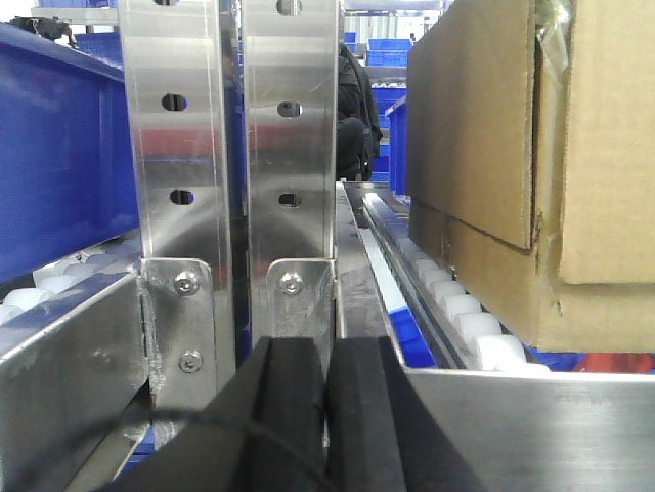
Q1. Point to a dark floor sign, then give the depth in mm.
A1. not in frame

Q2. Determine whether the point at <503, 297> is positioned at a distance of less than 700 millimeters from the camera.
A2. yes

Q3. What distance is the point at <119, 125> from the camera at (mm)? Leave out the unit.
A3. 489

